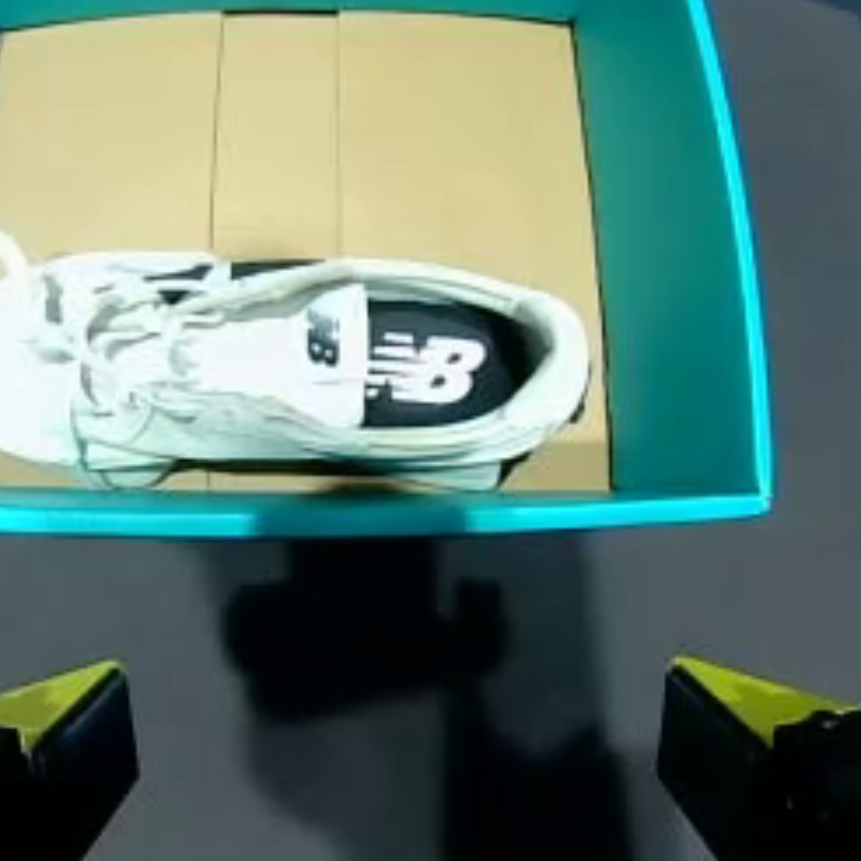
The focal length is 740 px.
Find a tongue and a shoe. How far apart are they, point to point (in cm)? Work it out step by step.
Tongue: pixel (299, 358), depth ≈ 27.0 cm
Shoe: pixel (113, 365), depth ≈ 26.8 cm
Offset in the image plane ≈ 7.2 cm
Depth offset = 27.0 - 26.8 = 0.2 cm
Straight-line distance = √(offset in the image plane² + depth offset²) = √(7.2² + 0.2²) = 7.2 cm
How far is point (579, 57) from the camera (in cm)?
40.3
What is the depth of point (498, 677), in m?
0.37
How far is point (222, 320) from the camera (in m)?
0.28
